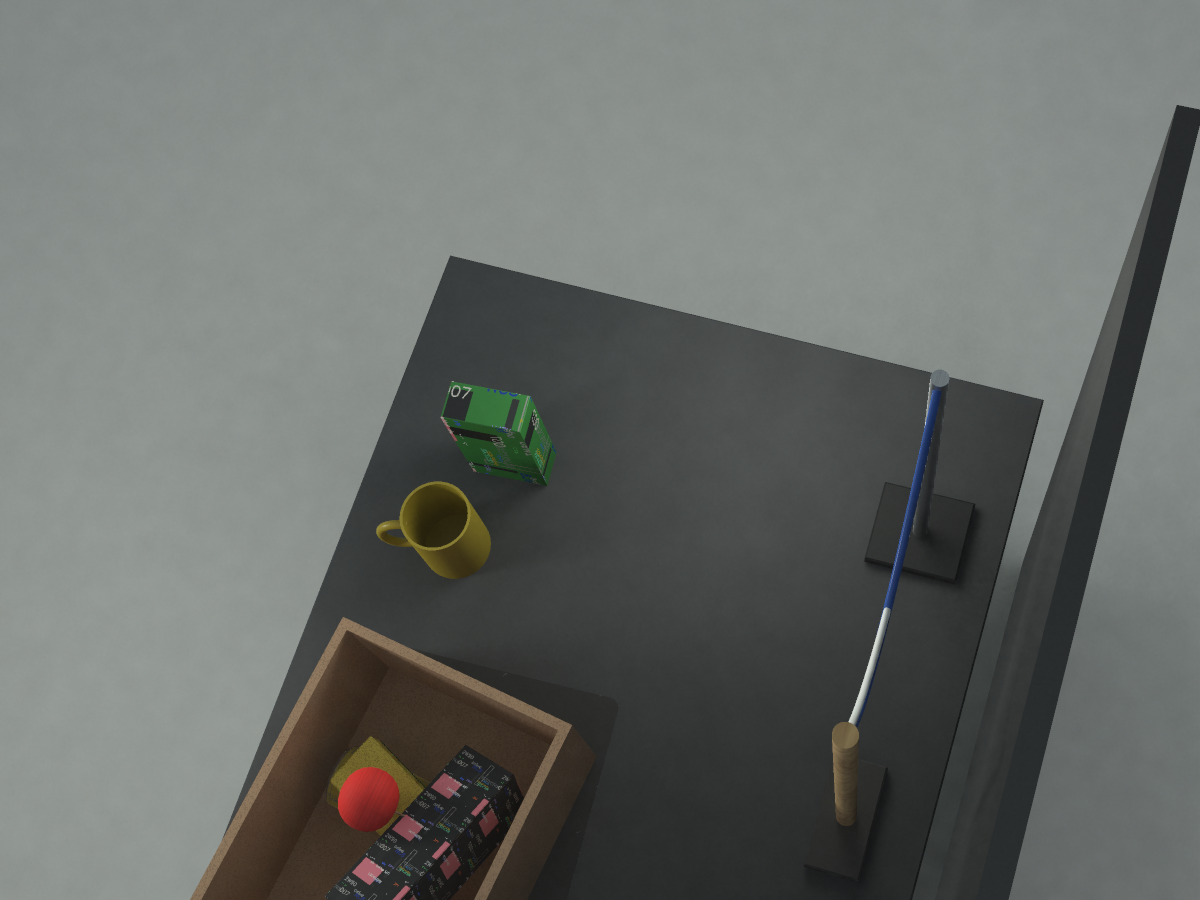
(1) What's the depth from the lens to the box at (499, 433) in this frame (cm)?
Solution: 175 centimetres.
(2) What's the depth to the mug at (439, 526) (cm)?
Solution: 188 centimetres.
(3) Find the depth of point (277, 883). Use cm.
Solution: 177 centimetres.
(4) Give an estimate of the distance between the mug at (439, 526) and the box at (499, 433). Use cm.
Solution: 18 centimetres.
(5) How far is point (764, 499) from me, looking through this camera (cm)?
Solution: 184 centimetres.
